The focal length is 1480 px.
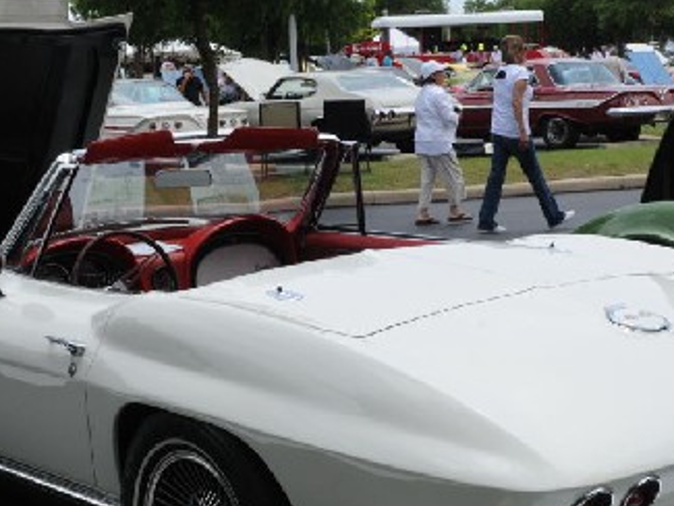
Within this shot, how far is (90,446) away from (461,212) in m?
11.5

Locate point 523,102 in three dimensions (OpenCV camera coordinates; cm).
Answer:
(175, -141, 1397)

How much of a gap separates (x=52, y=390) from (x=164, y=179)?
1034mm

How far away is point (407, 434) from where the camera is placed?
3.30 metres

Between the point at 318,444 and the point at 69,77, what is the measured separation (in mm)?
4126

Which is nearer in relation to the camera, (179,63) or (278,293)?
(278,293)

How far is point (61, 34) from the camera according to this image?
6.95 m

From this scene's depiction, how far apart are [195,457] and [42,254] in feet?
4.49

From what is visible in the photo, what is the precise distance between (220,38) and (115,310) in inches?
1225

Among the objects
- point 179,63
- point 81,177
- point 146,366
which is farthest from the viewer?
point 179,63

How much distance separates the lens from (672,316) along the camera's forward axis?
3953mm

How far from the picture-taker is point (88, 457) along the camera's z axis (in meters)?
4.22

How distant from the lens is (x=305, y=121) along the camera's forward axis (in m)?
25.1

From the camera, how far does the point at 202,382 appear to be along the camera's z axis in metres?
3.75

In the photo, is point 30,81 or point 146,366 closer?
point 146,366

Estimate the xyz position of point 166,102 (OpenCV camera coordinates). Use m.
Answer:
(-2.88, -2.55, 25.21)

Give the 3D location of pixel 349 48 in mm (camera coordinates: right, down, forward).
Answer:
(597, -9810, 71657)

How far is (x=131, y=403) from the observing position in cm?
395

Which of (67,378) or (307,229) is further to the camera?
(307,229)

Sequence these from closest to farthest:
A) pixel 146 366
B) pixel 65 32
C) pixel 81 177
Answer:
pixel 146 366, pixel 81 177, pixel 65 32

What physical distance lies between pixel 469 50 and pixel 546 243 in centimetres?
5703

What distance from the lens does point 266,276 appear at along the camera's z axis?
13.9 feet

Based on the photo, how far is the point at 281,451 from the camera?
11.4 ft
